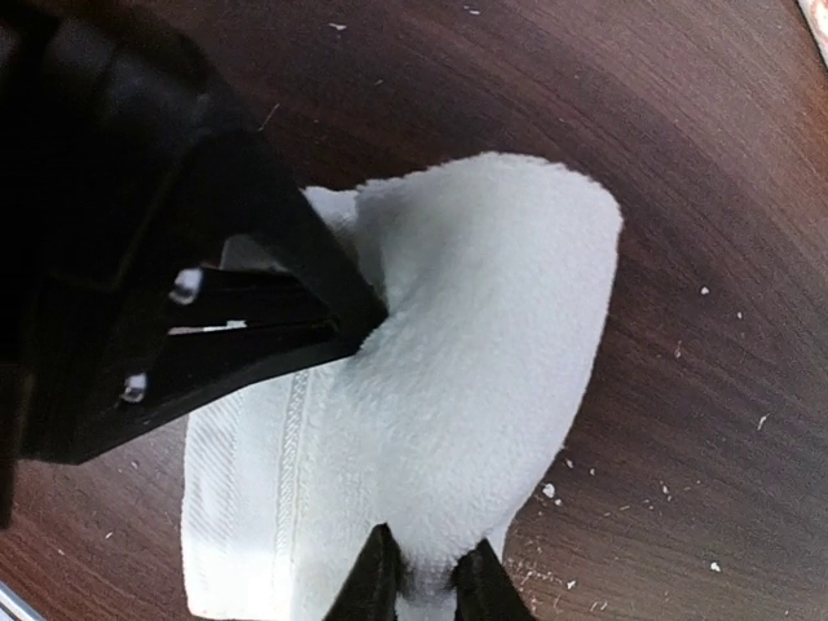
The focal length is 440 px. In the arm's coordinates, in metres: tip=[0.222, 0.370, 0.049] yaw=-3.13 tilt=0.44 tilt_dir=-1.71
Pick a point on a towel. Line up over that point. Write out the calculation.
Towel: at (427, 434)
Going straight down, the gripper lands at: (427, 542)
Error right in the picture ~ 0.000 m
Error up in the picture ~ 0.028 m
Picture right, in the arm's axes = (cos(yaw), sin(yaw)) = (cos(-3.13), sin(-3.13)) = (-1.000, -0.012)
Picture up, in the arm's axes = (-sin(yaw), cos(yaw)) = (0.012, -1.000)
Move = error right * picture right + error up * picture up = 0.000 * (-1.000, -0.012) + 0.028 * (0.012, -1.000) = (0.000, -0.028) m
New position = tip + move = (0.222, 0.370) + (0.000, -0.028) = (0.222, 0.342) m
Distance to move = sqrt(0.000**2 + (-0.028)**2) = 0.028 m
Lined up already (within 0.02 m)? 0.028 >= 0.02, so no
